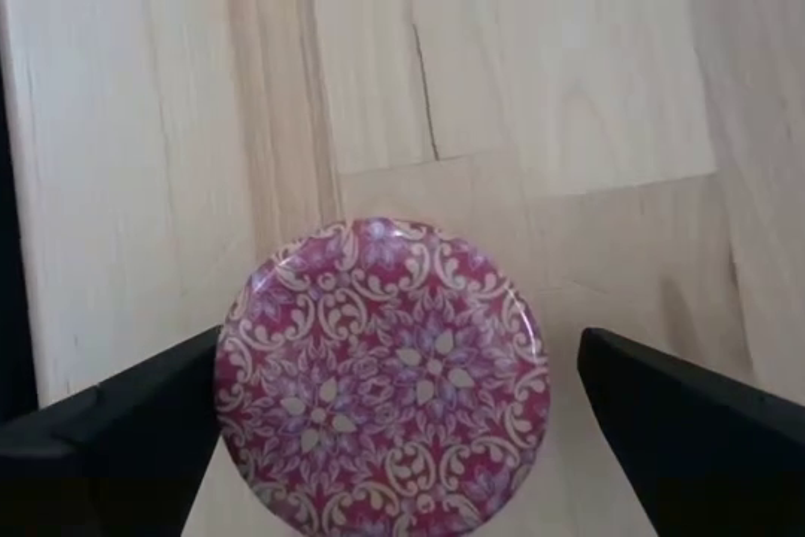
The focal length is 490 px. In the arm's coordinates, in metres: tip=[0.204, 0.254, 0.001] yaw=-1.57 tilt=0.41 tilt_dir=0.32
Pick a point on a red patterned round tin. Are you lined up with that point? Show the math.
Red patterned round tin: at (383, 372)
Where the gripper would land: (416, 347)
Gap right in the image ≈ -0.004 m
Gap up in the image ≈ 0.000 m
Image right, in the arm's axes = (cos(yaw), sin(yaw)) = (cos(-1.57), sin(-1.57)) = (0.001, -1.000)
Image up, in the arm's axes = (-sin(yaw), cos(yaw)) = (1.000, 0.001)
Move = gap right × image right + gap up × image up = -0.004 × (0.001, -1.000) + 0.000 × (1.000, 0.001) = (0.000, 0.004) m
New position = tip + move = (0.204, 0.254) + (0.000, 0.004) = (0.204, 0.258) m
Distance to move = √(0.000² + 0.004²) = 0.004 m
Lined up (within 0.02 m)? 0.004 < 0.02, so yes
